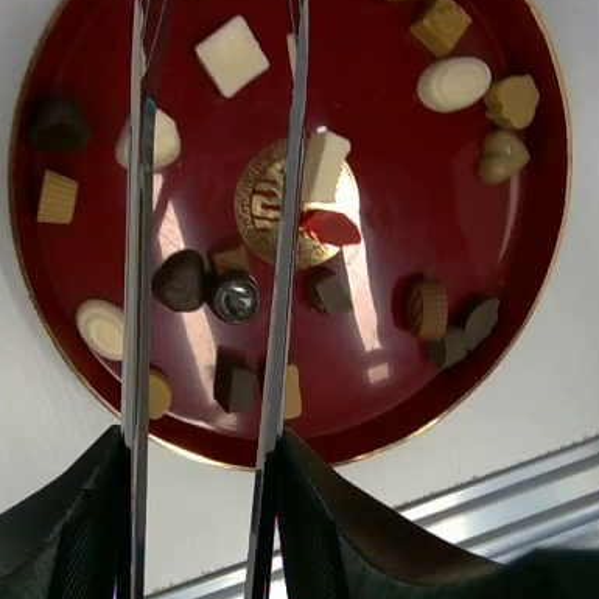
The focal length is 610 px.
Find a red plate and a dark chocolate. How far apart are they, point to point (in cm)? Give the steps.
Red plate: pixel (431, 221), depth: about 35.4 cm
Dark chocolate: pixel (178, 280), depth: about 32.2 cm
Offset in the image plane: about 15.1 cm
Depth offset = 35.4 - 32.2 = 3.2 cm
Distance = sqrt(offset in the image plane^2 + depth offset^2) = sqrt(15.1^2 + 3.2^2) = 15.4 cm
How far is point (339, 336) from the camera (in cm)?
36.4
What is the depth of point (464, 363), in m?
0.371
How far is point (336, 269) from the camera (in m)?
0.352
